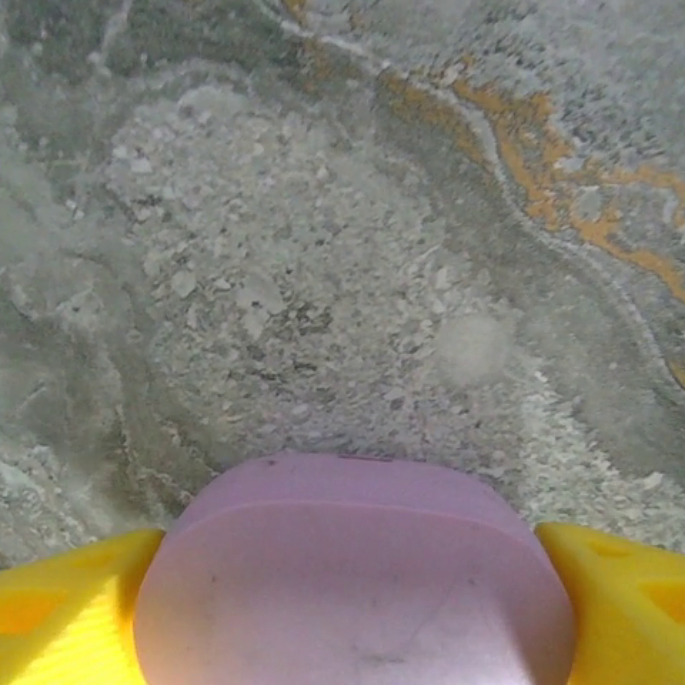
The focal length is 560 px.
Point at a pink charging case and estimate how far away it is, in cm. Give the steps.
Position in the image: (313, 570)
Edge pixels: (150, 569), (552, 569)
Span in the image = 552 - 150 = 402 px
Real span: about 5.3 cm
Distance = focal length * real span / span in the image = 560 * 5.3 / 402 = 7.4 cm
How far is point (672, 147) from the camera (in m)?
0.086
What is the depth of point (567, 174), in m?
0.087
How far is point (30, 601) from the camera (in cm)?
7.1
